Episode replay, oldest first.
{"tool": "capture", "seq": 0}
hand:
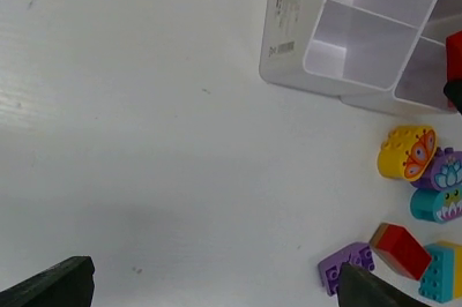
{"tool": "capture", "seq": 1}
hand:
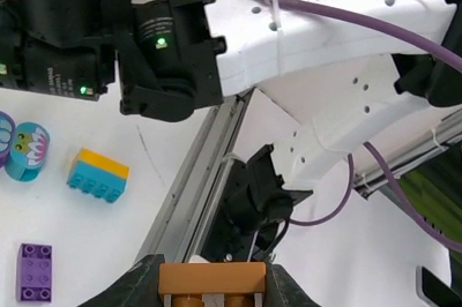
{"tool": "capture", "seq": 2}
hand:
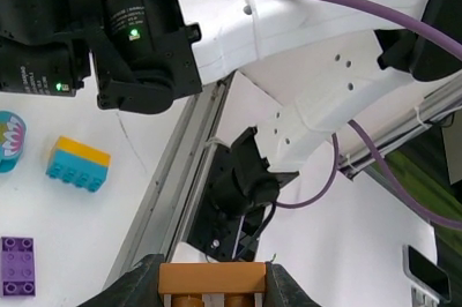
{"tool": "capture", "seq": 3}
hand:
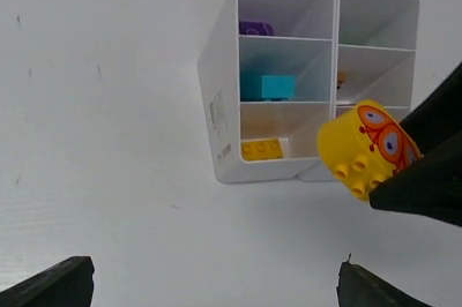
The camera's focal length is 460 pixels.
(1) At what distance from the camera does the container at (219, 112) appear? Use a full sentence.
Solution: From the viewpoint of this photo, the container at (219, 112) is 0.432m away.
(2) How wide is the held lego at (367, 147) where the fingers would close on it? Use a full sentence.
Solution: The physical width of the held lego at (367, 147) comes out to 0.050m.
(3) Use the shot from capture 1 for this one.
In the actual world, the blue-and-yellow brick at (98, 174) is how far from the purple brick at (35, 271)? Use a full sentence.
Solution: The distance separating the blue-and-yellow brick at (98, 174) and the purple brick at (35, 271) is roughly 0.140m.
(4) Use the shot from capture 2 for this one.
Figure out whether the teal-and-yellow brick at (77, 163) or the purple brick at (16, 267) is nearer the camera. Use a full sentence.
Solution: Of the purple brick at (16, 267) and the teal-and-yellow brick at (77, 163), the lower depth value goes to the purple brick.
